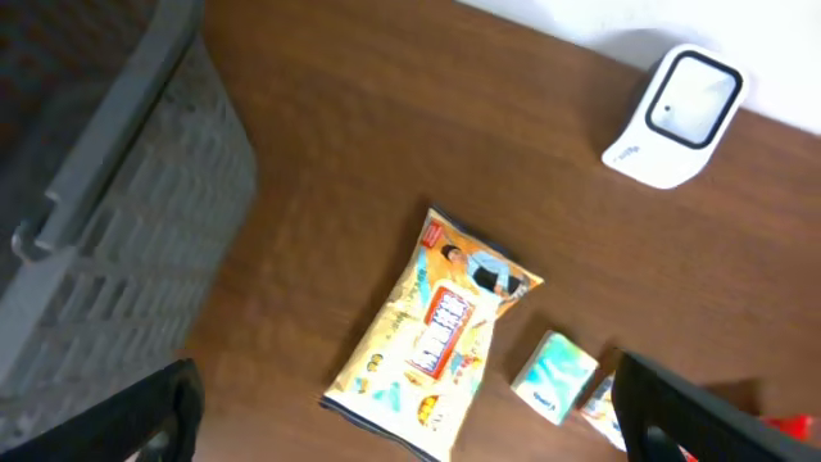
[request] To push the dark grey basket at (84, 290) aside, should the gripper travel along the right or left part of the frame?
A: left B: right
[reply] A
[request] Which direction, left or right, would you tug the grey lattice crate at (123, 282) to get it farther from the middle of the image?
A: right B: left
[reply] B
